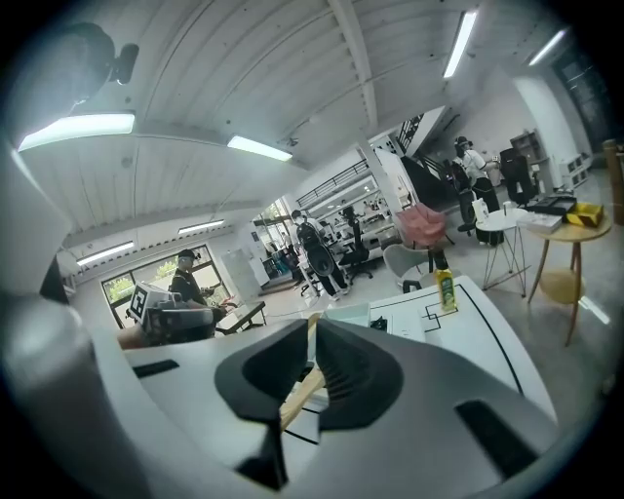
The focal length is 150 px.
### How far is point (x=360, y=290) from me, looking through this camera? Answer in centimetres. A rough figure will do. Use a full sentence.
Seen from the camera, point (x=360, y=290) lies at a depth of 230 cm.

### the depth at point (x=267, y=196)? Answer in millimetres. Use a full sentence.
The range from the camera to point (x=267, y=196) is 4416 mm.

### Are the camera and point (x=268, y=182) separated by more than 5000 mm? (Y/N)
N

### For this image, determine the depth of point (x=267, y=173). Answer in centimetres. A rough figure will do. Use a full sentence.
Seen from the camera, point (x=267, y=173) lies at a depth of 313 cm.

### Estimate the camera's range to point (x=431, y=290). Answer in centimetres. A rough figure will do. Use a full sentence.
The z-distance from the camera to point (x=431, y=290) is 46 cm.

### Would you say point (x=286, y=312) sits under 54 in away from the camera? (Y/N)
N

